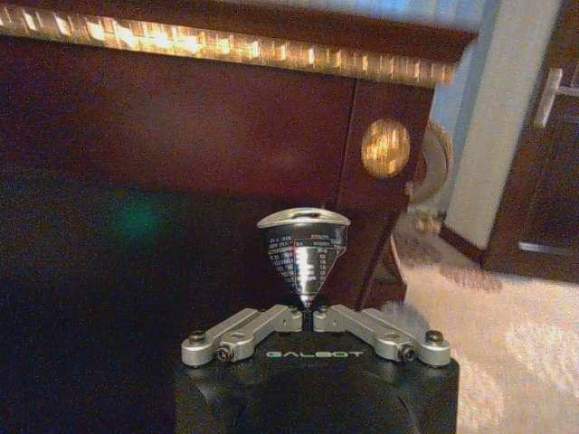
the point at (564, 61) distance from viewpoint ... 156 cm
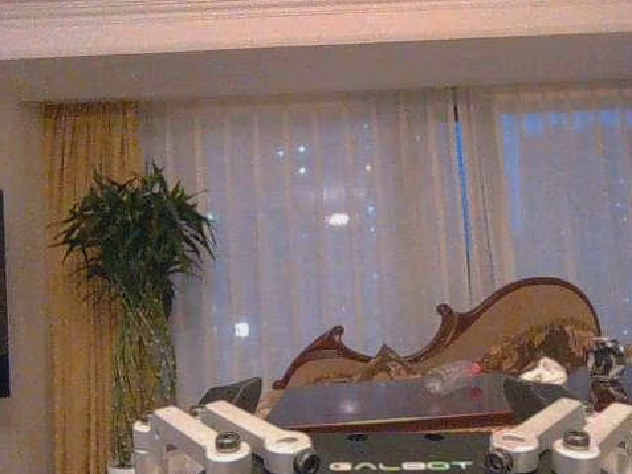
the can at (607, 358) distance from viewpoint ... 118 cm
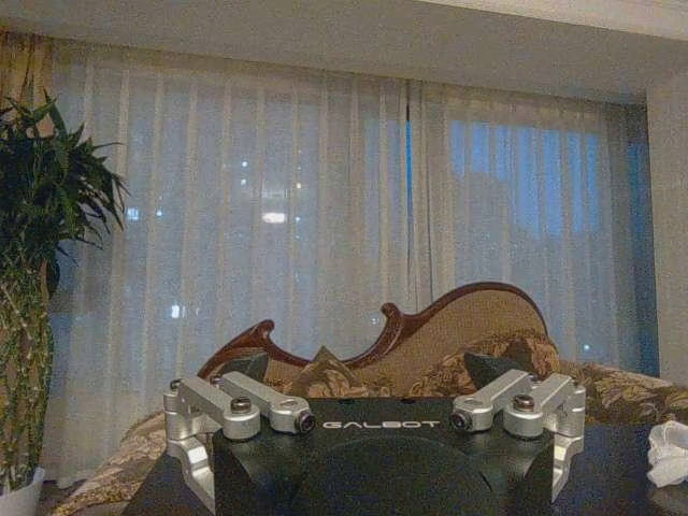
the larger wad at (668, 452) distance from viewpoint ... 54 cm
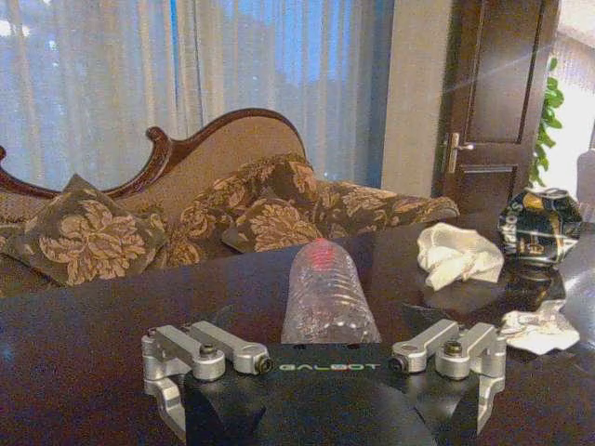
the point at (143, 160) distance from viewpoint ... 218 cm
